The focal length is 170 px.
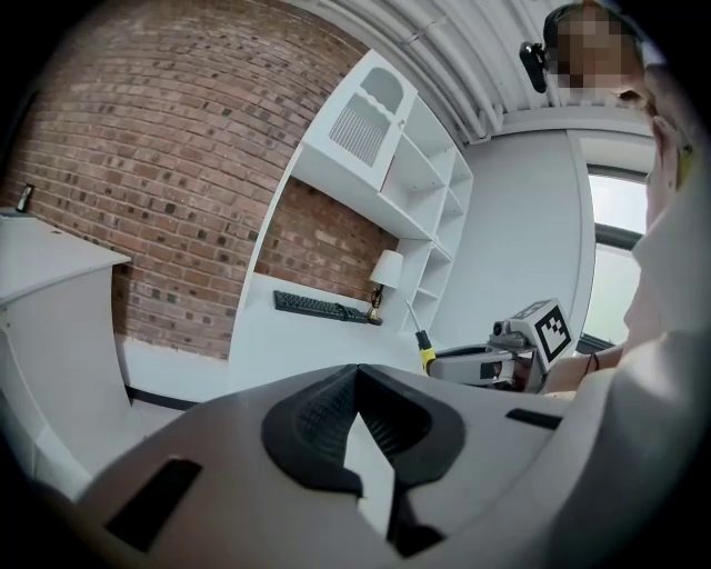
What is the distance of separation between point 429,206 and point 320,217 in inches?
22.98

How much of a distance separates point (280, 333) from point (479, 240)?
4.630ft

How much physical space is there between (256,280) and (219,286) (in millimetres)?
190

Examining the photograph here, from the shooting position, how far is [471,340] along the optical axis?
99.2 centimetres

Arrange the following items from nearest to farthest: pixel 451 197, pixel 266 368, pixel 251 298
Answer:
pixel 266 368
pixel 251 298
pixel 451 197

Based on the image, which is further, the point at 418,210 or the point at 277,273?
the point at 418,210

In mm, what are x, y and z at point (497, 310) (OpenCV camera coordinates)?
(934, 172, 909)

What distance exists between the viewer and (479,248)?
108.4 centimetres

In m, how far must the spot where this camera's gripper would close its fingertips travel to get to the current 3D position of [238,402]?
0.080

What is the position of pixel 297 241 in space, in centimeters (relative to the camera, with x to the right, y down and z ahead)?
(-27.0, -20.0, 74.4)

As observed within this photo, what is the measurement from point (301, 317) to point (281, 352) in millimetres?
250

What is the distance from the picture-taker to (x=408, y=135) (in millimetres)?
779

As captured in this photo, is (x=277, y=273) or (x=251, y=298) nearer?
(x=251, y=298)

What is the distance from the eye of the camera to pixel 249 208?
1.969ft

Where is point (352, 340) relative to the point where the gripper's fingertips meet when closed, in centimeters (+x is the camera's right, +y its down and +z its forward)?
(-1.7, 13.8, 44.5)

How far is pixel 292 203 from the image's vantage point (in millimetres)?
687

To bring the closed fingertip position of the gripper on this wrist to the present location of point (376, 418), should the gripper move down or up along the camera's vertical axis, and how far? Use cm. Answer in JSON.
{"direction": "down", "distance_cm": 2.6}

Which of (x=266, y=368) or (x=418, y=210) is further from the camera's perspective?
(x=418, y=210)

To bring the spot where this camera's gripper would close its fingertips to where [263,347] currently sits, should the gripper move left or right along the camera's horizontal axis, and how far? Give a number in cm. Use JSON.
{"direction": "left", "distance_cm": 20.5}

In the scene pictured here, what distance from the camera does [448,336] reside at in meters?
1.131

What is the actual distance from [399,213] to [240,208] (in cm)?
66.1

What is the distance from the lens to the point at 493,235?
101.1 cm

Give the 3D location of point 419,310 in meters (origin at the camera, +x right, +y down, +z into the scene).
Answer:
(0.415, 0.169, 1.042)

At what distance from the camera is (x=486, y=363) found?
0.488 feet

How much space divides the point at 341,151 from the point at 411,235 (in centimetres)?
54.8

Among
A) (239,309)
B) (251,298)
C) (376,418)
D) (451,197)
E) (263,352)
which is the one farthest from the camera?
(451,197)

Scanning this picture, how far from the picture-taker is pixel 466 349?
0.222m
